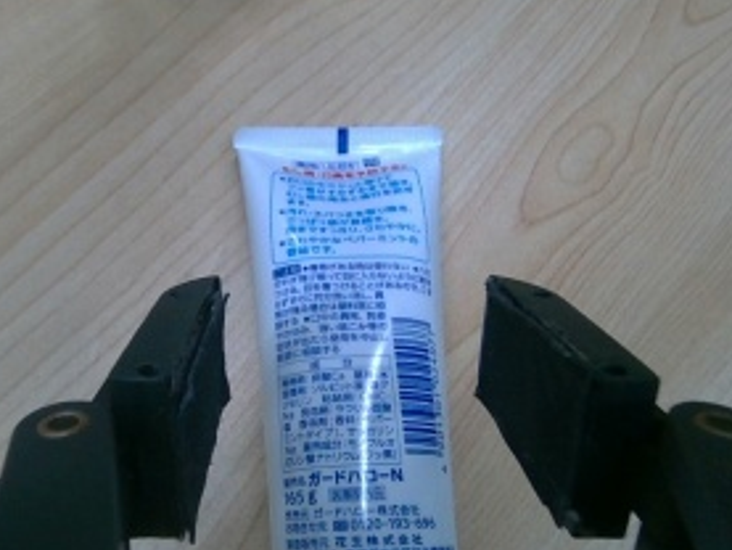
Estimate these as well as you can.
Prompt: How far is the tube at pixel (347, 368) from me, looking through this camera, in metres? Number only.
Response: 0.130

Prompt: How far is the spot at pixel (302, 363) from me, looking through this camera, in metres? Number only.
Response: 0.131

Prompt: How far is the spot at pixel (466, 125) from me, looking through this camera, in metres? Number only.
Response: 0.188

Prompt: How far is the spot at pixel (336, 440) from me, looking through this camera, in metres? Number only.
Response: 0.122

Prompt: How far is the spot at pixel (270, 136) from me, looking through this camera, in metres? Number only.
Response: 0.171

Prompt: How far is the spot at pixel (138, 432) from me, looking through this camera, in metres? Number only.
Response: 0.067

